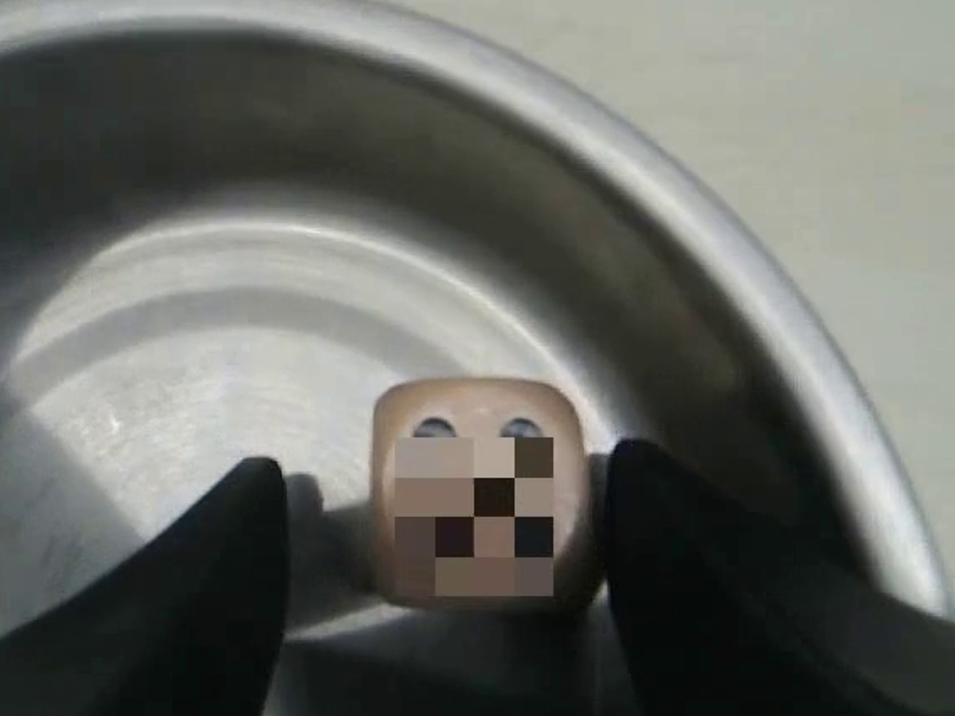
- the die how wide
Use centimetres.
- 3 centimeters
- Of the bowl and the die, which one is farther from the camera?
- The bowl
